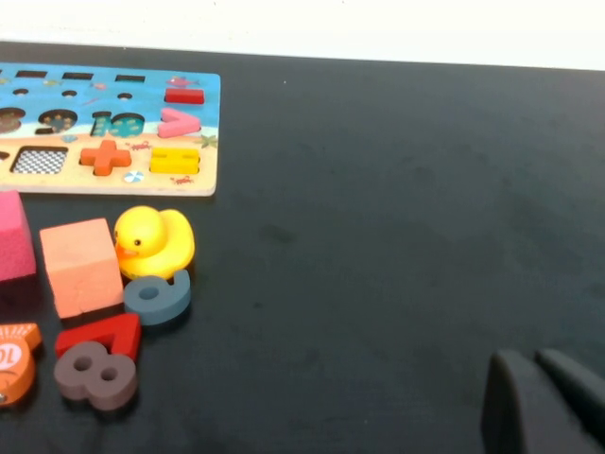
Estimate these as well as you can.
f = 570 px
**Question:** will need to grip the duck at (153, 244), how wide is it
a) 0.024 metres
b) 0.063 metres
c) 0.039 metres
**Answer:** c

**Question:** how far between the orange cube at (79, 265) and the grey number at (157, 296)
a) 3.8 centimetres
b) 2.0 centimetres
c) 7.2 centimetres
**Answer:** a

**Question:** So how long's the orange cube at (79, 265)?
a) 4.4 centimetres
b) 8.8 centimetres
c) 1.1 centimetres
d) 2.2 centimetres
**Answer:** a

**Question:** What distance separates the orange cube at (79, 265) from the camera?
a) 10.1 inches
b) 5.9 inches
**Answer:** a

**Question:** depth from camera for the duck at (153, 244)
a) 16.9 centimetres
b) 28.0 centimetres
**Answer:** b

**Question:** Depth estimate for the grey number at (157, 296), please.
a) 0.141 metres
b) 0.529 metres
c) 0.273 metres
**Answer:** c

